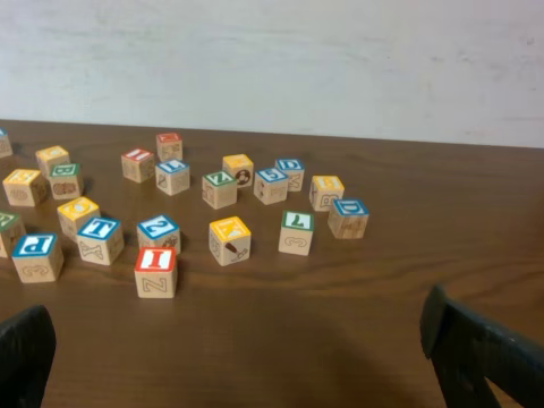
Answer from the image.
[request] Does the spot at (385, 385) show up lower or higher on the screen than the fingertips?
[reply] lower
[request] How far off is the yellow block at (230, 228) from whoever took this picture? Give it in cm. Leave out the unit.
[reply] 33.8
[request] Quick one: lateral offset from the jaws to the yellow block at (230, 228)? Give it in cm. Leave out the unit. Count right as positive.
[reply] -0.4
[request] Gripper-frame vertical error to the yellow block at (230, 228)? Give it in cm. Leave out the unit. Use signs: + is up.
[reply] -9.1
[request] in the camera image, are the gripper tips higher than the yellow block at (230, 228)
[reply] no
